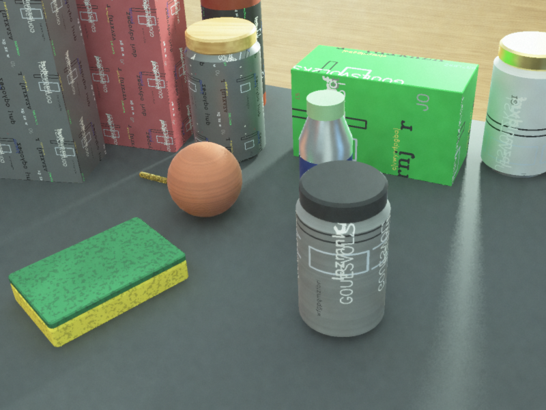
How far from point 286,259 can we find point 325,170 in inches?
5.06

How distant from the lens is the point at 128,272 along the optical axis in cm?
50.8

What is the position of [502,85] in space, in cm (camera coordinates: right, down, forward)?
(20.6, -10.7, 60.3)

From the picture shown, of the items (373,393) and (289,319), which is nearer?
(373,393)

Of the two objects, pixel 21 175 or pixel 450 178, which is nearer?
pixel 450 178

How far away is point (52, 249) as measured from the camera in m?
0.58

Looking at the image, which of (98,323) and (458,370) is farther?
(98,323)

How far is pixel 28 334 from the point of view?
0.49 metres

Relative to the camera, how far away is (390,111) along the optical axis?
622 millimetres

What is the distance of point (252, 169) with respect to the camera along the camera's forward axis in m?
0.68

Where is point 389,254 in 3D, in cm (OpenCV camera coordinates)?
(9.5, 4.1, 55.2)

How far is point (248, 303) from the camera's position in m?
0.51

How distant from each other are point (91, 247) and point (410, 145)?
302 millimetres

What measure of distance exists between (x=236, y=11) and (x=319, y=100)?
242 millimetres

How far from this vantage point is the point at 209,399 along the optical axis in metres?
0.43

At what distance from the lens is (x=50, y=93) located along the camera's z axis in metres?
0.62
